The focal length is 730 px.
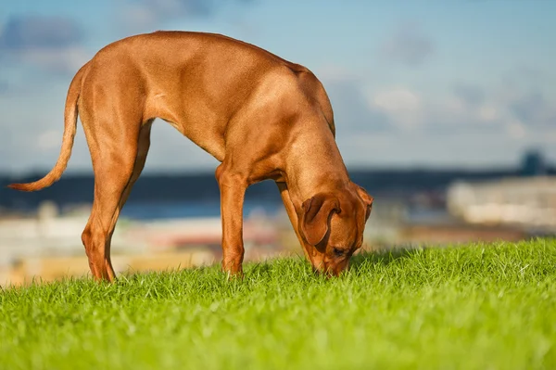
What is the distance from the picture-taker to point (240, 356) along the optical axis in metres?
3.23

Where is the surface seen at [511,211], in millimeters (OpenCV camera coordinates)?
(21816, 2516, 68750)

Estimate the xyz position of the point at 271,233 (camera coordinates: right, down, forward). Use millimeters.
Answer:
(-597, 4773, 72750)

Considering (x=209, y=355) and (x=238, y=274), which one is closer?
(x=209, y=355)

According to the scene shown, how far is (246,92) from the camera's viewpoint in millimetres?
6430

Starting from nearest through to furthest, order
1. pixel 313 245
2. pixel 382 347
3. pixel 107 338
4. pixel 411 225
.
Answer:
pixel 382 347 → pixel 107 338 → pixel 313 245 → pixel 411 225

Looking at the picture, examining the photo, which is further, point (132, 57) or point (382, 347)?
point (132, 57)

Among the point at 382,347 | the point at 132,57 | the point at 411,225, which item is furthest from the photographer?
the point at 411,225

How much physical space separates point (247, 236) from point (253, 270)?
6623 centimetres

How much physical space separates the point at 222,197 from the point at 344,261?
3.76 feet

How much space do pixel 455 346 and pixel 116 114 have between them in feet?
13.5

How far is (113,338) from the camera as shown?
13.1 ft

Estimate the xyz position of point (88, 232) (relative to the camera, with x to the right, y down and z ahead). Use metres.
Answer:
(-1.73, 0.43, 6.69)

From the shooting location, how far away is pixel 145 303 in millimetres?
5051

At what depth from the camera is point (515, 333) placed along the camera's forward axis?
3664 mm

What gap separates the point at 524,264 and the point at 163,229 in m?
63.1

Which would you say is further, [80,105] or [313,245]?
[80,105]

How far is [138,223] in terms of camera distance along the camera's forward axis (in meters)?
73.4

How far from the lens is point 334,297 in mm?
4707

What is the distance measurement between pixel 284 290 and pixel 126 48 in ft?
9.38

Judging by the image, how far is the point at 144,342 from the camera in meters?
3.72

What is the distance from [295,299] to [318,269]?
3.95 feet

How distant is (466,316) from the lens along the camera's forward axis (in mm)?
3832
